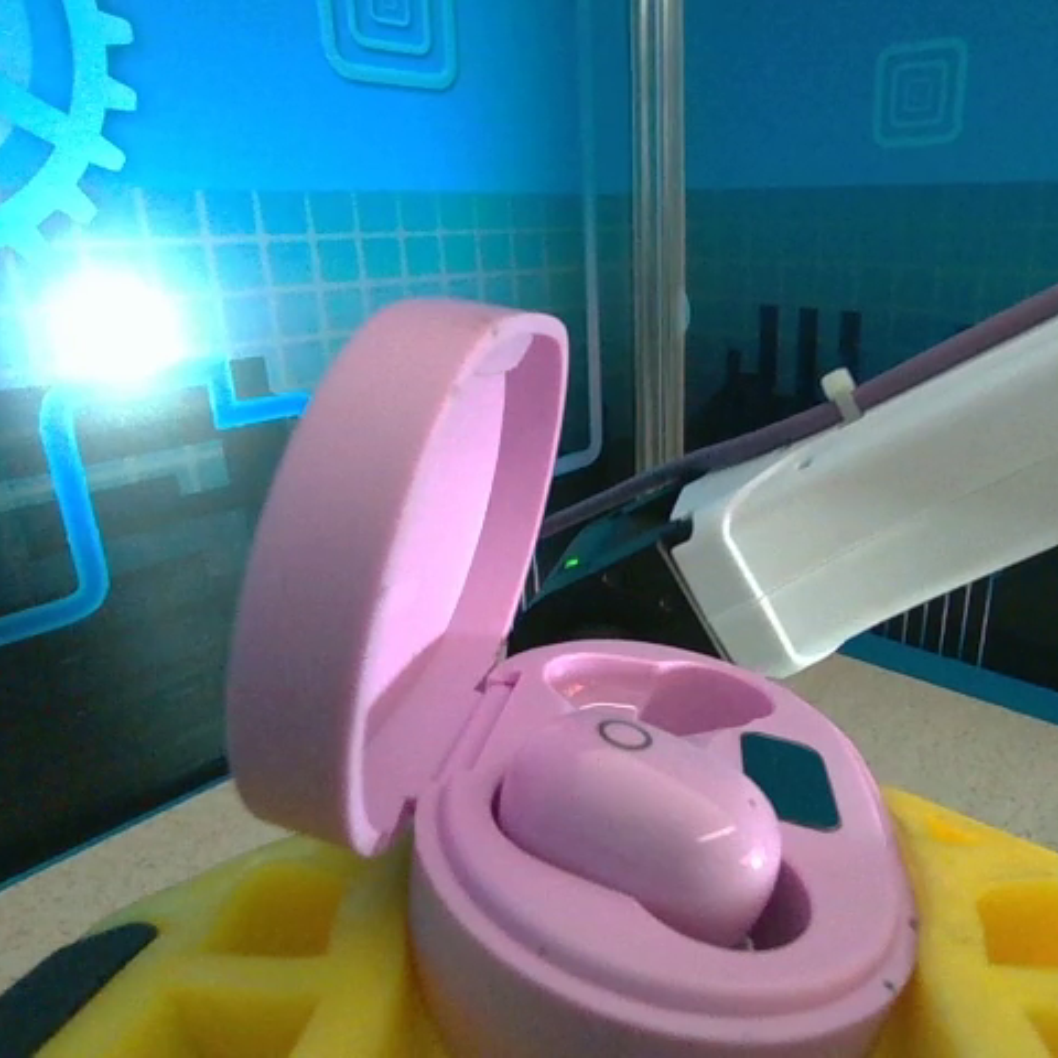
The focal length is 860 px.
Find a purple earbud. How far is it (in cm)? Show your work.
Pixel: (618, 803)
Opposite edges: (519, 750), (775, 883)
Span in pixels = √((775 - 519)² + (883 - 750)²) = 288 px
Physical span ≈ 2.1 cm
Distance from the camera = focal length × physical span / span in pixels = 860 × 2.1 / 288 = 6.3 cm
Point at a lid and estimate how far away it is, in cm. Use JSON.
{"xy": [402, 512], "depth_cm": 5.1}
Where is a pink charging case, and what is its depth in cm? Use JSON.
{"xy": [413, 397], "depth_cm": 5.4}
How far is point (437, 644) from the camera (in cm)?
9.2
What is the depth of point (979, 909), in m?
0.065
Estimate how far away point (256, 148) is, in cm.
57.4
